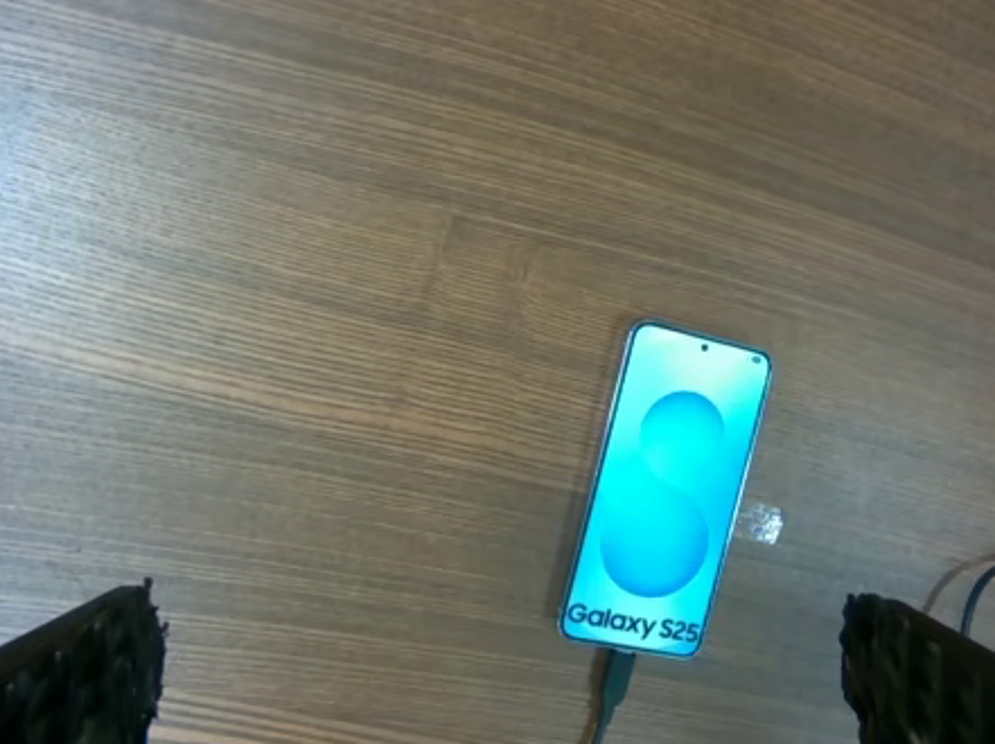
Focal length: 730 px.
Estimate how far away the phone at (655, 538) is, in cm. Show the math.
Physical span ≈ 14.5 cm
Opposite edges: (629, 648), (704, 337)
Span in pixels = √((704 − 629)² + (648 − 337)²) = 320 px
Depth = focal length × physical span / span in pixels = 730 × 14.5 / 320 = 33.1 cm
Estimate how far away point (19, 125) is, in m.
0.275
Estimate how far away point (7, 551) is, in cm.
28.3
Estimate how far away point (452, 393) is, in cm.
31.5
